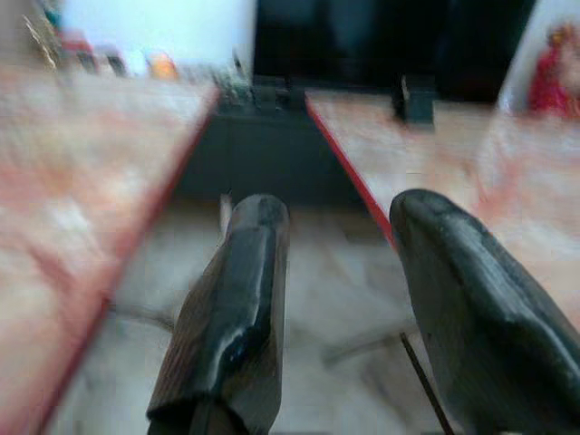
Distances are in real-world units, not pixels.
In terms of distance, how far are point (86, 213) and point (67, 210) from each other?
18 mm

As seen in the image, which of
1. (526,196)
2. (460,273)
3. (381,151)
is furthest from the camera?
(381,151)

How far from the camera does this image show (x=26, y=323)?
0.712ft

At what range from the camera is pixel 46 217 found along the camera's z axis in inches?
12.46

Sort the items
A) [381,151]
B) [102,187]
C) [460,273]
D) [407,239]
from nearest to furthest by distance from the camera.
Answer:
[460,273]
[407,239]
[102,187]
[381,151]

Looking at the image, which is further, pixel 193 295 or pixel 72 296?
pixel 72 296

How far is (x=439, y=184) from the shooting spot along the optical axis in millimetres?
493

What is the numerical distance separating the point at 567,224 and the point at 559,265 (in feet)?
0.374

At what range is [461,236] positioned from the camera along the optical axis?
0.232 feet

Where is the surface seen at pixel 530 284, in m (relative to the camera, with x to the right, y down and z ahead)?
(0.042, 0.012, 0.062)

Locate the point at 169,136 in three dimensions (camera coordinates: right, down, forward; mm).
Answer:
(-182, -117, 540)

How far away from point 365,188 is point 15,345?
14.77 inches

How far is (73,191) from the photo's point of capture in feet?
1.186

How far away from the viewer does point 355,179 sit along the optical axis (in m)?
0.495

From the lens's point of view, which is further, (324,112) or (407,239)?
(324,112)

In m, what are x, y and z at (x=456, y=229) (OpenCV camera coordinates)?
(0.034, 0.003, 0.073)

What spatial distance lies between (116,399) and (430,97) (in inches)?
39.35

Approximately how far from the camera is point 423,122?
0.701m

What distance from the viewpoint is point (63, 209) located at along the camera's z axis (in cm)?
33.0

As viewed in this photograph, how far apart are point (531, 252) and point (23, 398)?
0.421 meters

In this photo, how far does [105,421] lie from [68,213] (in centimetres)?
73.1

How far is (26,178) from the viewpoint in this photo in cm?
37.3

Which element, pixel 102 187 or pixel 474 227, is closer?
pixel 474 227
